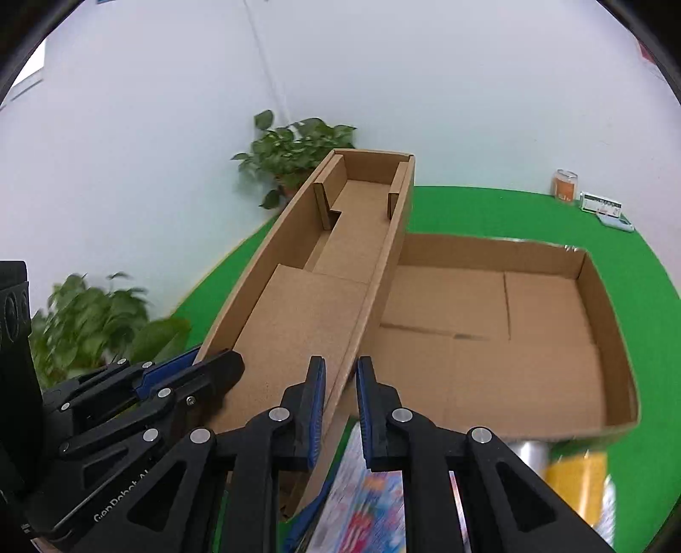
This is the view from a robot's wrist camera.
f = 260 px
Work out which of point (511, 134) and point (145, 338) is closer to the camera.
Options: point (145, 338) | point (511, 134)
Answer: point (145, 338)
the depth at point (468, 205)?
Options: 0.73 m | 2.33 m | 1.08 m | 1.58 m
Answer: 0.73 m
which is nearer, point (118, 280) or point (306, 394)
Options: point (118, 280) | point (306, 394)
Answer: point (306, 394)
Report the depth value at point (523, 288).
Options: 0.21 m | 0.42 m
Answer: 0.42 m
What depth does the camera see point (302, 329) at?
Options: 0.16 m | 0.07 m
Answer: 0.16 m
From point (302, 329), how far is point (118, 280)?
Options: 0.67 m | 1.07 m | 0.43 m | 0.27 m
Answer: 0.67 m
